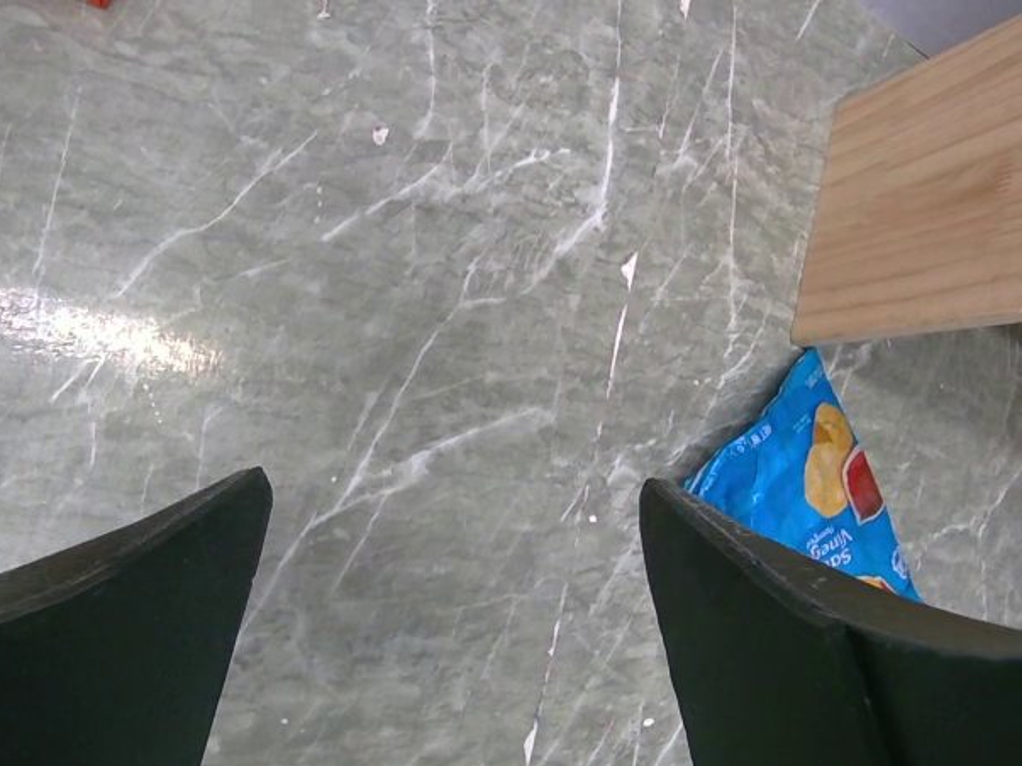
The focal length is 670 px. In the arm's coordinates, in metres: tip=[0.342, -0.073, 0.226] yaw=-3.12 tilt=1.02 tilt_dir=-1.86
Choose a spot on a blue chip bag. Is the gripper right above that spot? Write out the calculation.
Blue chip bag: at (794, 478)
Where the gripper would land: (287, 469)
Error right in the image ≈ 0.314 m
Error up in the image ≈ -0.006 m
Image right, in the arm's axes = (cos(yaw), sin(yaw)) = (cos(-3.12), sin(-3.12)) = (-1.000, -0.022)
Image up, in the arm's axes = (-sin(yaw), cos(yaw)) = (0.022, -1.000)
Move = error right * image right + error up * image up = 0.314 * (-1.000, -0.022) + (-0.006) * (0.022, -1.000) = (-0.314, -0.001) m
Goal = tip + move = (0.342, -0.073) + (-0.314, -0.001) = (0.028, -0.074) m
Distance to move = sqrt((-0.314)^2 + (-0.001)^2) = 0.314 m
Lined up (within 0.02 m)? 0.314 >= 0.02, so no
